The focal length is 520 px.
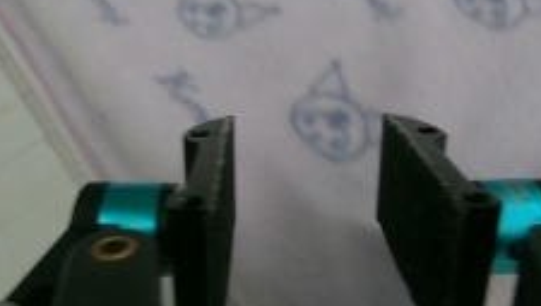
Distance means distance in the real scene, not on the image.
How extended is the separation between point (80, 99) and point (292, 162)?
0.224ft

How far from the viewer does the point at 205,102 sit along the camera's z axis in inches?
6.08

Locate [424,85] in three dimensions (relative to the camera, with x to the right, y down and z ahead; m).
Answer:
(0.044, -0.019, 0.150)

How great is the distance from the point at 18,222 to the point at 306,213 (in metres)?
0.079

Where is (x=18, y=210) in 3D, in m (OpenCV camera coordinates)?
(-0.070, 0.016, 0.143)

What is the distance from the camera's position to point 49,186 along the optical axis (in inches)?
5.74

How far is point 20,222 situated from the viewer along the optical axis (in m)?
0.141

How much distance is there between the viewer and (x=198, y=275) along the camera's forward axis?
73mm

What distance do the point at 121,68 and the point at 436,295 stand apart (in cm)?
12.1

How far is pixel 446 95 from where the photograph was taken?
0.487 feet

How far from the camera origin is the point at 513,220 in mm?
78

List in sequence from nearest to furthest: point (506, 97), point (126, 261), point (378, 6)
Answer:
point (126, 261)
point (506, 97)
point (378, 6)

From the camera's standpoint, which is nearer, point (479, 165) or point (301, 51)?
point (479, 165)

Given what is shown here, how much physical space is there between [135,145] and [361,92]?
66 mm

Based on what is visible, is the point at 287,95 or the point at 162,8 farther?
the point at 162,8

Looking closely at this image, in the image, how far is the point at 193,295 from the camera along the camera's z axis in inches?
2.89

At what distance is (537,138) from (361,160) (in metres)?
0.046

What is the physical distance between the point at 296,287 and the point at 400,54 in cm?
7.6

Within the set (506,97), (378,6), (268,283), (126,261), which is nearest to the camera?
(126,261)

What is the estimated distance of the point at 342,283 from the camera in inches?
4.90

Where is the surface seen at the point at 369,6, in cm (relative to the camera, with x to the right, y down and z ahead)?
(3.1, -4.7, 16.7)

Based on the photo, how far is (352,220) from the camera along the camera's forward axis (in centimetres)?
13.2

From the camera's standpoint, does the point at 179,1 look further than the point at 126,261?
Yes
